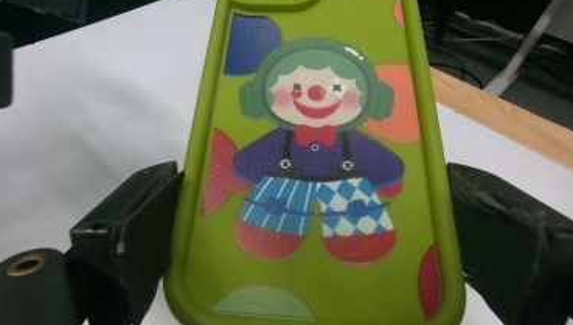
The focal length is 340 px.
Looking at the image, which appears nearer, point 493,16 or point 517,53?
point 517,53

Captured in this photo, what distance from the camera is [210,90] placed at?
0.318 ft

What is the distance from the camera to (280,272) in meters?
0.078

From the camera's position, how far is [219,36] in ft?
0.347

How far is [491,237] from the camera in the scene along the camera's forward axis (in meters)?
0.070

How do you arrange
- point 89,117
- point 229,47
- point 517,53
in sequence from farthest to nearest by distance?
point 517,53 → point 89,117 → point 229,47

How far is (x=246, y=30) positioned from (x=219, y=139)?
0.132 ft

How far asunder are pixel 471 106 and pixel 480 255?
1.226 ft

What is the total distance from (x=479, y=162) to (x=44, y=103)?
0.402 metres

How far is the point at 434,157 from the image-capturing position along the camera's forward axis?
8.5 cm

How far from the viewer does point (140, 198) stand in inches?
2.73

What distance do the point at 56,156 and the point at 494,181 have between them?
0.302 m

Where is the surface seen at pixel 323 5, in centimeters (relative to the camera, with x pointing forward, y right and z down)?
(11.3, 1.2, -5.2)

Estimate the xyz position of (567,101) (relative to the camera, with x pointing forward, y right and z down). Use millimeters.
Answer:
(1485, 1206, -260)

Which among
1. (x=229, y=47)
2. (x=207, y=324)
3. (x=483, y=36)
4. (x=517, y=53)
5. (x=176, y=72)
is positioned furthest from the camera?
(x=483, y=36)

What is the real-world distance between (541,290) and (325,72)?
7.1 centimetres

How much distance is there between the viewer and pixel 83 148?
27.6 centimetres

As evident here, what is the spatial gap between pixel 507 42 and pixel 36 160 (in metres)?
2.089

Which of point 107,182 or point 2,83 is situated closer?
point 2,83

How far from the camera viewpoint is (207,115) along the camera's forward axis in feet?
0.309

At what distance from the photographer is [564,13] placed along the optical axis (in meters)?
1.279

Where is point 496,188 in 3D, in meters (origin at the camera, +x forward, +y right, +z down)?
(0.075, 0.046, 0.006)

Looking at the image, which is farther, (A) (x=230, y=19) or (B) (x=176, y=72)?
(B) (x=176, y=72)
